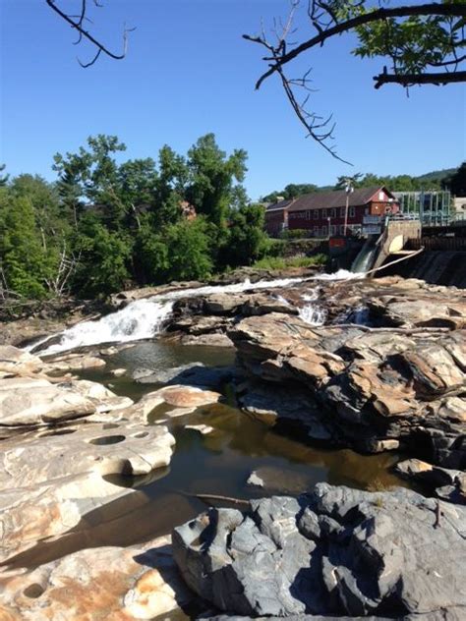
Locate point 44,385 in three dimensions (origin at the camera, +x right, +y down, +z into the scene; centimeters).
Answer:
(-462, 185, 1237)

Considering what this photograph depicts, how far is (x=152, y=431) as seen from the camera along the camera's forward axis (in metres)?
11.2

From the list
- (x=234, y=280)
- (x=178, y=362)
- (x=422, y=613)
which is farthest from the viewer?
(x=234, y=280)

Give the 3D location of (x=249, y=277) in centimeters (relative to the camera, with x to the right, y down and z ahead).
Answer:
(99, -201, 3075)

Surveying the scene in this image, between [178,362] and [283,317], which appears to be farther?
[178,362]

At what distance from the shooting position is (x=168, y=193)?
120ft

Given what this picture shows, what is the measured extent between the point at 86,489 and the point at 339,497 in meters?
4.59

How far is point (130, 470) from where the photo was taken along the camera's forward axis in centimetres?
977

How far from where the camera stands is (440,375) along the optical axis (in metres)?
10.6

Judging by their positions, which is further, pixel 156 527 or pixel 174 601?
pixel 156 527

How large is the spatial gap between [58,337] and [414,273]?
18650mm

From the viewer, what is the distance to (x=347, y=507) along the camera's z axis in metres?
6.24

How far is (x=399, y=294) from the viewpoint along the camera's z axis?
19.8m

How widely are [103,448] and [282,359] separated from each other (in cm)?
515

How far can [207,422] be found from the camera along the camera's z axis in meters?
12.7

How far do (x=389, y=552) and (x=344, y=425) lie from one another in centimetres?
647

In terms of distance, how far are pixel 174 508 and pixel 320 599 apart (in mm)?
3867

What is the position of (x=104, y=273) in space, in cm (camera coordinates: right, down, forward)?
(-879, -253, 3453)

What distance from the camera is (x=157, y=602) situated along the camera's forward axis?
6.06 metres

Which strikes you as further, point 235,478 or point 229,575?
point 235,478

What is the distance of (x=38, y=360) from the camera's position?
698 inches

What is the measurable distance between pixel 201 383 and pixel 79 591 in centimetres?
963

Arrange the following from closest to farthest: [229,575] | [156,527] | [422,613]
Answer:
[422,613] → [229,575] → [156,527]
